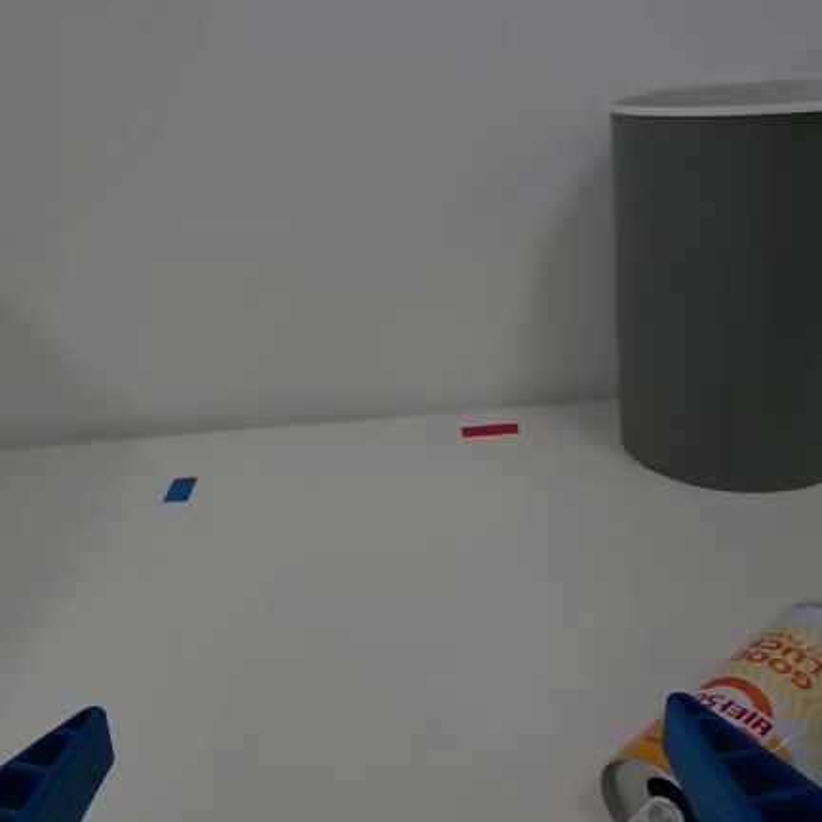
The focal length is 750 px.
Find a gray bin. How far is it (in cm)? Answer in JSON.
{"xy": [737, 242], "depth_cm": 40.7}
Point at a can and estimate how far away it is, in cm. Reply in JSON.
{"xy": [796, 689], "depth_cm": 28.1}
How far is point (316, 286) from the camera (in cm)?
59.5
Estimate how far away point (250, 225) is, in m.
0.571
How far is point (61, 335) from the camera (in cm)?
61.6
